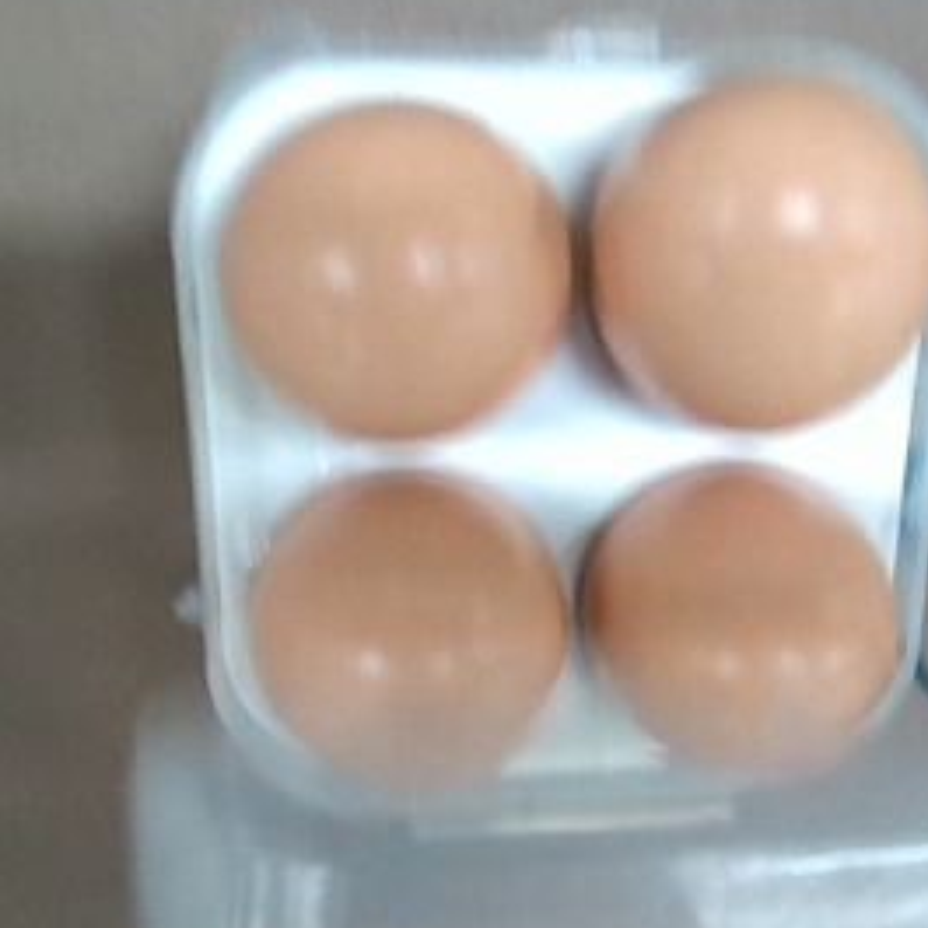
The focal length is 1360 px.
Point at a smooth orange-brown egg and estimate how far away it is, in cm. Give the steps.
Position in the image: (737, 607)
Endpoints: (628, 502), (856, 730)
Span in the image = sqrt((856 - 628)^2 + (730 - 502)^2) = 322 px
Physical span ≈ 4.4 cm
Depth = focal length * physical span / span in the image = 1360 * 4.4 / 322 = 18.6 cm
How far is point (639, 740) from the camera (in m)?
0.19
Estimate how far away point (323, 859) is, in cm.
18.1
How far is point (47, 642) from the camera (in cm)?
21.4
